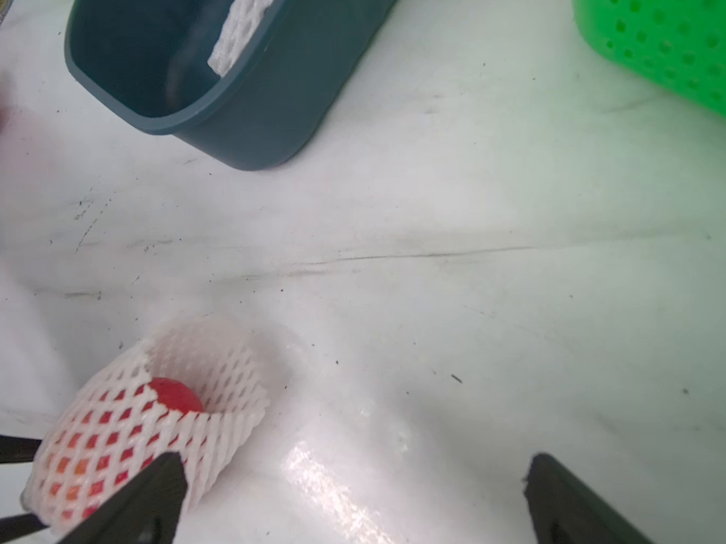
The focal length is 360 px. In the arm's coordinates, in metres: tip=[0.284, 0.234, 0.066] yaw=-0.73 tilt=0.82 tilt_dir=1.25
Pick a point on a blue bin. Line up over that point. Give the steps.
Blue bin: pixel (146, 18)
Where the gripper would land: (412, 449)
Gap right in the picture ≈ -0.155 m
Gap up in the picture ≈ 0.235 m
Picture right, in the arm's axes = (cos(yaw), sin(yaw)) = (cos(-0.73), sin(-0.73)) = (0.745, -0.667)
Picture up, in the arm's axes = (-sin(yaw), cos(yaw)) = (0.667, 0.745)
Move = gap right * picture right + gap up * picture up = -0.155 * (0.745, -0.667) + 0.235 * (0.667, 0.745) = (0.041, 0.278) m
Target = tip + move = (0.284, 0.234) + (0.041, 0.278) = (0.325, 0.512) m
Distance to move = sqrt(0.041^2 + 0.278^2) = 0.281 m
Lined up to begin with (within 0.02 m)? 0.281 >= 0.02, so no
